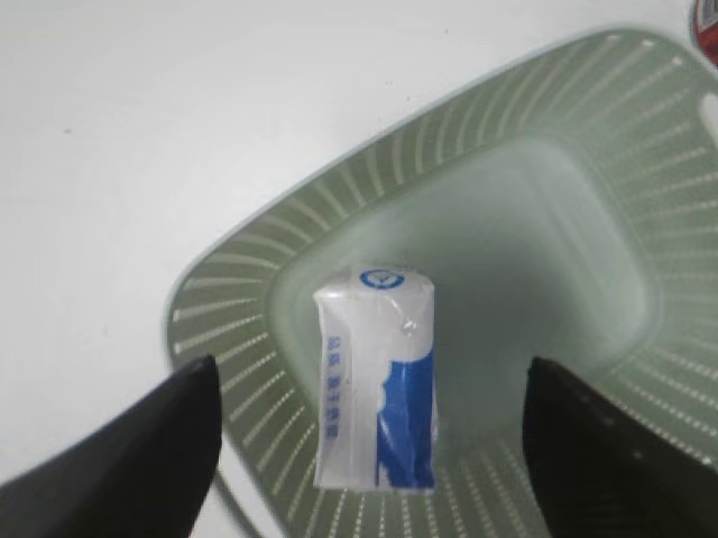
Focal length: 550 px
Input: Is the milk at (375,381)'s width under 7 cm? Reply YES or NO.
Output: YES
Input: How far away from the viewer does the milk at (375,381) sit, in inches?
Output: 6.7 in
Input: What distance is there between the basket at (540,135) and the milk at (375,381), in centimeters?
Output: 15.8 cm
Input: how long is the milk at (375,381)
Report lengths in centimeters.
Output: 6.9 cm
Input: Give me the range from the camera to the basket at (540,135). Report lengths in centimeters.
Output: 26.6 cm
